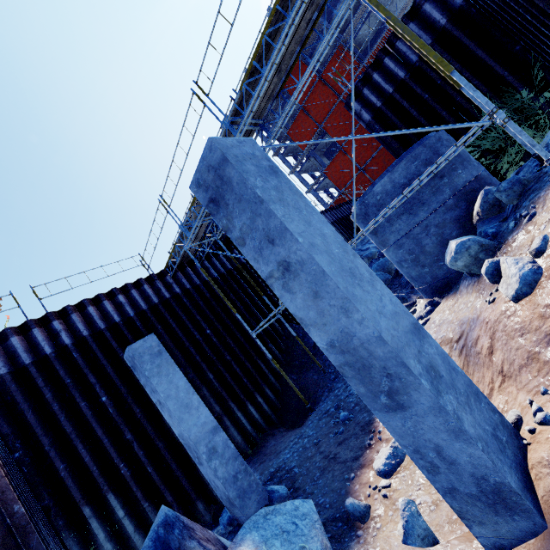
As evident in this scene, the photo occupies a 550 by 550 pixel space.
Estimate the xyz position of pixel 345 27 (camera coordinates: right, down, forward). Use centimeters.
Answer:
(936, -3262, 3631)

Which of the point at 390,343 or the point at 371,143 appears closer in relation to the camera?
the point at 390,343

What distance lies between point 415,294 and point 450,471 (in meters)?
8.84

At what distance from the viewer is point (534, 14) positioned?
5.63 metres

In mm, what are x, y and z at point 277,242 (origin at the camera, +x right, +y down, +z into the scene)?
(19, -283, 2416)

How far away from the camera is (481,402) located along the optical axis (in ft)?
7.60

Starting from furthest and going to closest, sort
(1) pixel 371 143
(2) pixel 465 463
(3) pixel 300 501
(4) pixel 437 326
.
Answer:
(1) pixel 371 143, (4) pixel 437 326, (3) pixel 300 501, (2) pixel 465 463

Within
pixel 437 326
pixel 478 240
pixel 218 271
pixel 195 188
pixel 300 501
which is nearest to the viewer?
pixel 195 188

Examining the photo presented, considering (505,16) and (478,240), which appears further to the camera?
(505,16)

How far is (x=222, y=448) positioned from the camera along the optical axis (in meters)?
5.64

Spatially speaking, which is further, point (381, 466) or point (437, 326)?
point (437, 326)

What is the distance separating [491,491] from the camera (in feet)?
6.66

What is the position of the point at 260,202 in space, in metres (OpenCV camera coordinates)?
(-0.12, -0.63, 2.37)

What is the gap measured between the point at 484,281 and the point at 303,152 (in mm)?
39170

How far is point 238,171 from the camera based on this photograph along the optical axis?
2396mm

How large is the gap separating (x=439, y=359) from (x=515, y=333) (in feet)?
5.15

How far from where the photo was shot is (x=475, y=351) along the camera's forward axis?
12.8 feet

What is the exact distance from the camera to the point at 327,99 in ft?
115

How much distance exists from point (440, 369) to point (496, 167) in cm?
920

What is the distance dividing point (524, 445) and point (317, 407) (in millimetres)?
7221

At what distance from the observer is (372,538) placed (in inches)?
134

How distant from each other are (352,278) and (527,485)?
1944mm

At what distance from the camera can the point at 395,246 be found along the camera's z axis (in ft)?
25.6
